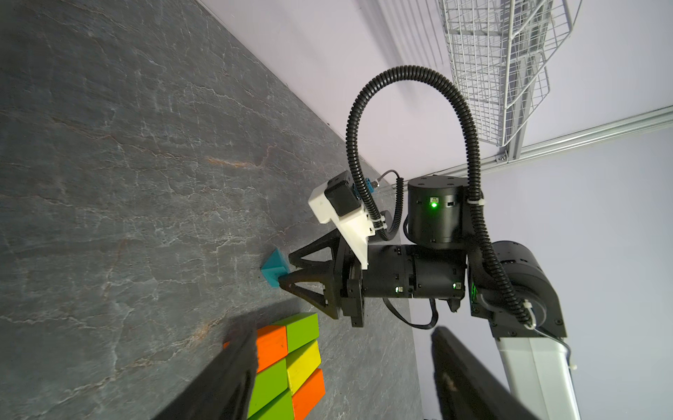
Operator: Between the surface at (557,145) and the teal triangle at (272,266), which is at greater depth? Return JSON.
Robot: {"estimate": "surface at (557,145)"}
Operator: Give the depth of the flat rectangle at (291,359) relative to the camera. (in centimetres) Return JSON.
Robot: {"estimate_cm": 27.1}
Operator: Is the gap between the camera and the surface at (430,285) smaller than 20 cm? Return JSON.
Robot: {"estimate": false}
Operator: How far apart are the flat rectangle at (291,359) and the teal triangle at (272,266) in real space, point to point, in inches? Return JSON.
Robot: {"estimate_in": 4.0}
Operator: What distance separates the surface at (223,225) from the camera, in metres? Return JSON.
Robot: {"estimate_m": 0.266}
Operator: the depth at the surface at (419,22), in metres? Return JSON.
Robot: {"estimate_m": 0.379}
